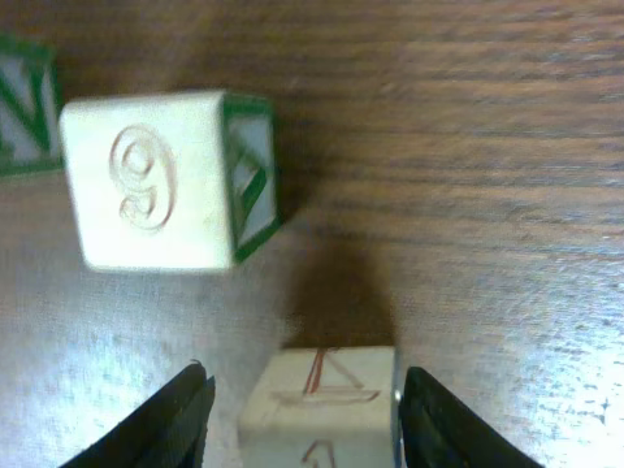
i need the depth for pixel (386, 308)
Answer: 4.0 inches.
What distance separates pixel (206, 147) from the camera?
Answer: 2.7 inches.
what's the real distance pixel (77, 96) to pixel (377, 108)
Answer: 3.0 inches.
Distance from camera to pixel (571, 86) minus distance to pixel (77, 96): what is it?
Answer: -0.9 inches.
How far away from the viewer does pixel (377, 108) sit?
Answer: 3.6 inches.
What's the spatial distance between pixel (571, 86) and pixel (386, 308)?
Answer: 2.4 inches.
